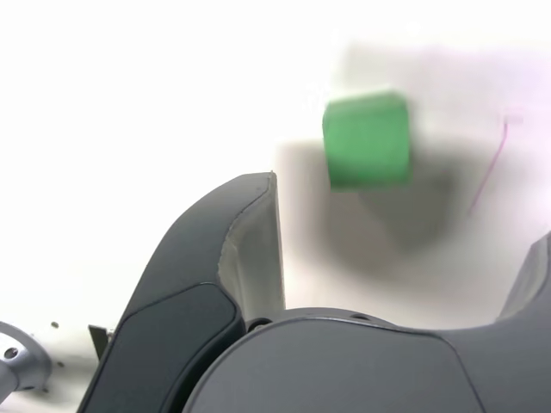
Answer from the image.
The width across the green cube works out to 4.0 centimetres.
